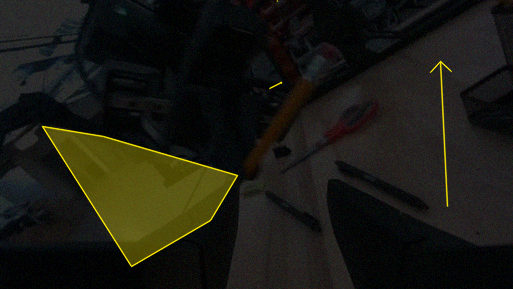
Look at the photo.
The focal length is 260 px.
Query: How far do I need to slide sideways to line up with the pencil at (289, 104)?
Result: Should be 8 mm right.
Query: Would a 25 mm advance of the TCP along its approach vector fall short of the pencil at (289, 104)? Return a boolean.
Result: True
